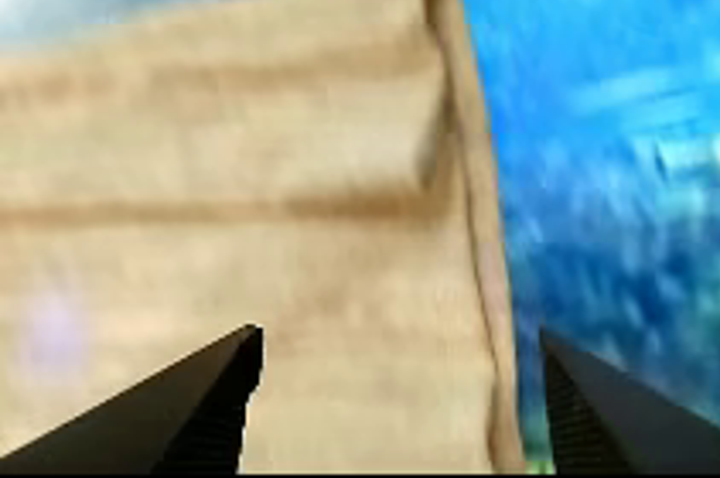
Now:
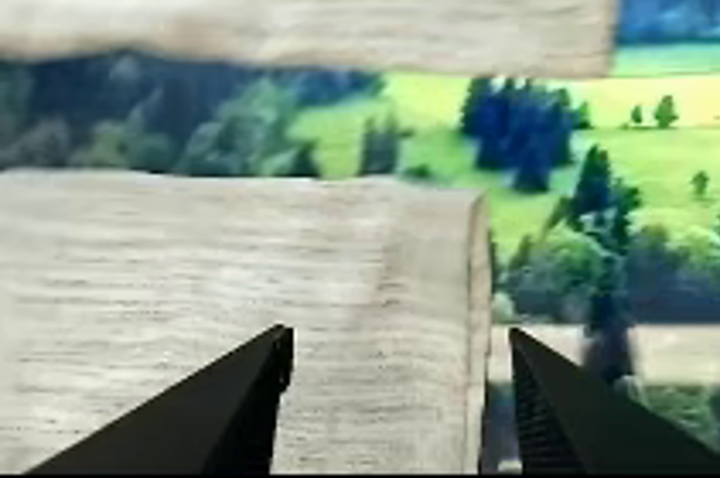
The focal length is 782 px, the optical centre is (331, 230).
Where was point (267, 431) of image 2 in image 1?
on the gripper
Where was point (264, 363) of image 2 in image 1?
on the gripper
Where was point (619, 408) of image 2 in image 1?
on the gripper
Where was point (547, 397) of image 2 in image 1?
on the gripper
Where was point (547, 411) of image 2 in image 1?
on the gripper
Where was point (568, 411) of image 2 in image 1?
on the gripper
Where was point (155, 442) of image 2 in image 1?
on the gripper
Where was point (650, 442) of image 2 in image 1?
on the gripper
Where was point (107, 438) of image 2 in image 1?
on the gripper
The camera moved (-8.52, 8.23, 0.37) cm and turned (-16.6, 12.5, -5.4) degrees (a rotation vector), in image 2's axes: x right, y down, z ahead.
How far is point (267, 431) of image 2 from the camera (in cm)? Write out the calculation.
Match in image 1: it moves with the camera, so can't triangulate
Depth by eye: about 15.1 cm
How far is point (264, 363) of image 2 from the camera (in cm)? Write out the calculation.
Match in image 1: it moves with the camera, so can't triangulate
Depth by eye: about 14.3 cm
